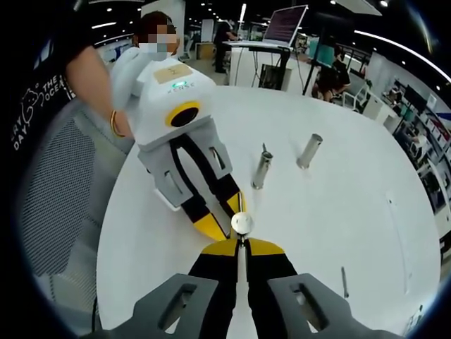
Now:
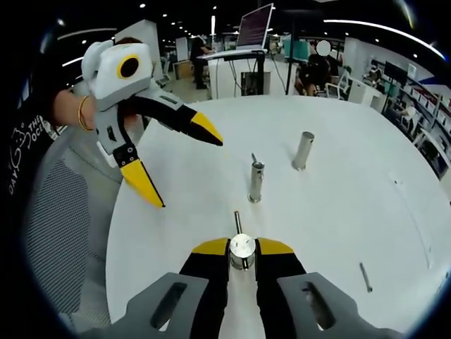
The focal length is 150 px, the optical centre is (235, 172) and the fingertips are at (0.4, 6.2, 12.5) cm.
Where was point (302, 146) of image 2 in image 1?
[309, 146]
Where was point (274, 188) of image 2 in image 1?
[277, 179]
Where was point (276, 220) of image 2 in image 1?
[273, 209]
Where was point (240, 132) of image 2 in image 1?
[254, 121]
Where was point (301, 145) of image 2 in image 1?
[309, 145]
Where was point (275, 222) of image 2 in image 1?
[272, 210]
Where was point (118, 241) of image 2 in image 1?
[117, 209]
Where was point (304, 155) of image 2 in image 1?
[310, 155]
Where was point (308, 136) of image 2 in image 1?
[316, 138]
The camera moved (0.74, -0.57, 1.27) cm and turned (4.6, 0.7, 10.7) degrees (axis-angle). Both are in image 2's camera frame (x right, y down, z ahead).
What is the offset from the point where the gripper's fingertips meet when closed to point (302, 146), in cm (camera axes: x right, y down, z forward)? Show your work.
Same point in image 1: (309, 146)
Lens distortion: small
Corrected for the turn = (309, 146) rotated by (-4.6, -0.7, -10.7) degrees = (301, 146)
Shift in x = 301 - 302 = -1 px, too small to triangulate
Depth ~ 20.7 cm
Right of the camera ~ 10.2 cm
Down from the camera ~ -3.9 cm
Offset = (right, down, depth) - fingertips = (10.2, -3.9, 20.7) - (0.4, 6.2, 12.5) = (9.8, -10.1, 8.2) cm
Between the fingers? no
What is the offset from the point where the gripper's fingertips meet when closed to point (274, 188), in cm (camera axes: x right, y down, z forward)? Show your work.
Same point in image 1: (277, 179)
Lens distortion: small
Corrected for the turn = (277, 179) rotated by (-4.6, -0.7, -10.7) degrees = (277, 183)
Shift in y = 183 - 188 = -5 px, too small to triangulate
Depth ~ 21.4 cm
Right of the camera ~ 5.8 cm
Down from the camera ~ 2.4 cm
Offset = (right, down, depth) - fingertips = (5.8, 2.4, 21.4) - (0.4, 6.2, 12.5) = (5.4, -3.8, 8.9) cm
Between the fingers? no
